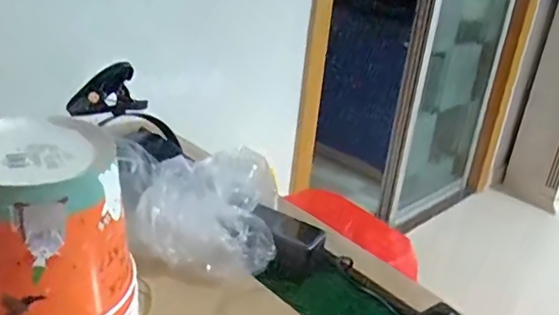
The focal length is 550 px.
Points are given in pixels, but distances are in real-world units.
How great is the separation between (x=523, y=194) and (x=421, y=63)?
977 millimetres

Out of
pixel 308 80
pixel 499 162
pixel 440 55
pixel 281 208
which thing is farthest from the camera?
pixel 499 162

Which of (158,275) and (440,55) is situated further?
(440,55)

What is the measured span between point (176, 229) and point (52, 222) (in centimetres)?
22.9

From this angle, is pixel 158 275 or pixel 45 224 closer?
pixel 45 224

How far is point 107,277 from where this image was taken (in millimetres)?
471

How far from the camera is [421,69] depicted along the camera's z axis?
2123 mm

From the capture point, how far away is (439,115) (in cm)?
228.3

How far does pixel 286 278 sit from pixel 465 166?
210.9cm

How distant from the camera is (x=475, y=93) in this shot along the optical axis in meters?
2.36

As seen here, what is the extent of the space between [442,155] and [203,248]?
1953 millimetres

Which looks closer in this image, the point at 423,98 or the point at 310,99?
the point at 310,99

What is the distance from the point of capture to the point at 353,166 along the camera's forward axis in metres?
2.46

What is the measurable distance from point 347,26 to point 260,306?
62.85 inches

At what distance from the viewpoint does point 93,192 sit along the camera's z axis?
433mm

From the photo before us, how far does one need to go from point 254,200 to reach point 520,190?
7.386ft

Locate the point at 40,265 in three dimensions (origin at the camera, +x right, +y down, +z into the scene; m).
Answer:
(-0.182, 0.082, 0.421)

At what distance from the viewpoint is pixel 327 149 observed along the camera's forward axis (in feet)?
8.10

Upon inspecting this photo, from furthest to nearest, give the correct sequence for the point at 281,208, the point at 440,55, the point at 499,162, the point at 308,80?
the point at 499,162, the point at 440,55, the point at 308,80, the point at 281,208

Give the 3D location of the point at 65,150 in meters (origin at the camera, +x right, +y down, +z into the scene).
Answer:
(-0.183, -0.006, 0.473)

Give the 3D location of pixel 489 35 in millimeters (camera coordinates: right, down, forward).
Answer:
(789, -458, 2080)

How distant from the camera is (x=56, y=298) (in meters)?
0.44

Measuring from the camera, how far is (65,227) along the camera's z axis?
422mm
